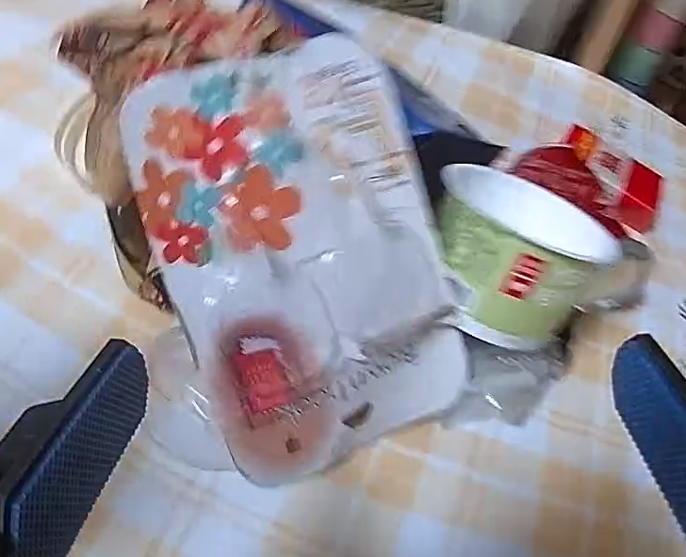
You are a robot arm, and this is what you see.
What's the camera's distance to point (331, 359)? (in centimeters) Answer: 22.4 cm
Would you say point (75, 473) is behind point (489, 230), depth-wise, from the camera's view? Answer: no
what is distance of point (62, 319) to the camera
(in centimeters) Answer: 24.8 cm
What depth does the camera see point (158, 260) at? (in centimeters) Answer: 20.3 cm
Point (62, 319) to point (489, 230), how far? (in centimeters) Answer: 19.4 cm
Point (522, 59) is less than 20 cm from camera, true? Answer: no
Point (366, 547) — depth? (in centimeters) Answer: 21.6 cm
